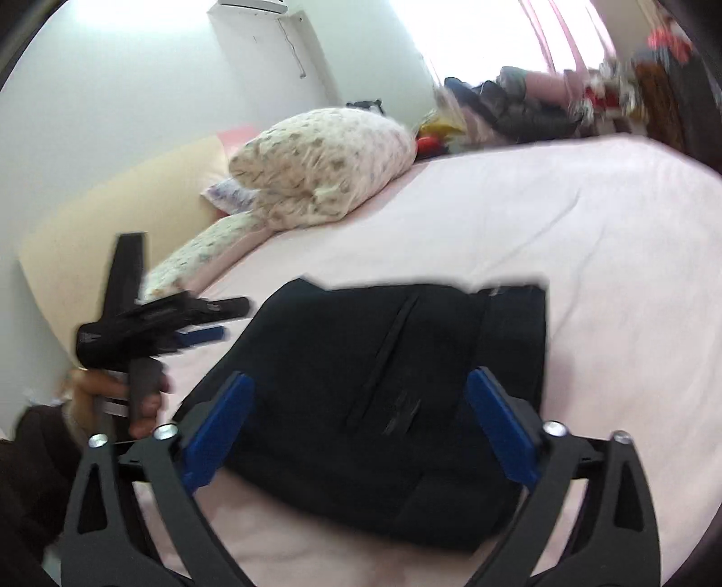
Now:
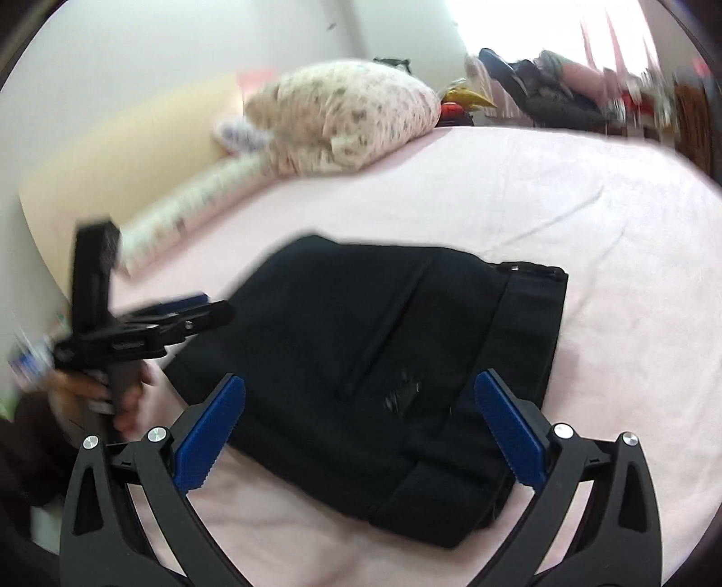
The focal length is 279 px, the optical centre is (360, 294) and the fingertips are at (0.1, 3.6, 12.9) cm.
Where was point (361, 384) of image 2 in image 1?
[363, 414]
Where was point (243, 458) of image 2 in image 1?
[261, 498]
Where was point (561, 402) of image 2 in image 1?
[558, 407]
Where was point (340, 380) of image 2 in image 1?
[344, 412]
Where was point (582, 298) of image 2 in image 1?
[570, 305]
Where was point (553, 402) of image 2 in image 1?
[551, 408]
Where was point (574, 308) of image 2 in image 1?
[562, 316]
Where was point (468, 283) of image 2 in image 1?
[455, 309]
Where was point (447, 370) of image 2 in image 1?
[443, 390]
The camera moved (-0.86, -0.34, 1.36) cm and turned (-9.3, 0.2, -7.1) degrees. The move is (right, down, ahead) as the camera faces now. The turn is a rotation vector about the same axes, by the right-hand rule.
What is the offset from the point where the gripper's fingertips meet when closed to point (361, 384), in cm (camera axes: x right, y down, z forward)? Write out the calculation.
Match in image 1: (363, 414)
Lens distortion: too large to triangulate
Depth: about 17.2 cm
Right of the camera: about 0.1 cm
Down from the camera: about 5.8 cm
From the fingertips = (right, down, depth) - fingertips = (0.1, 5.8, 17.2) - (0.1, 3.6, 12.9) = (0.0, 2.2, 4.3) cm
Would the fingertips close on that exact spot? no
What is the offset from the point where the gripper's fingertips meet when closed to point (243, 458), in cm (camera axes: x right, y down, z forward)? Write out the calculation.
Match in image 1: (261, 498)
Lens distortion: too large to triangulate
Depth: about 16.6 cm
Right of the camera: about -8.6 cm
Down from the camera: about 12.1 cm
From the fingertips = (right, down, depth) - fingertips = (-8.6, 12.1, 16.6) - (0.1, 3.6, 12.9) = (-8.7, 8.5, 3.7) cm
Would the fingertips close on that exact spot? no
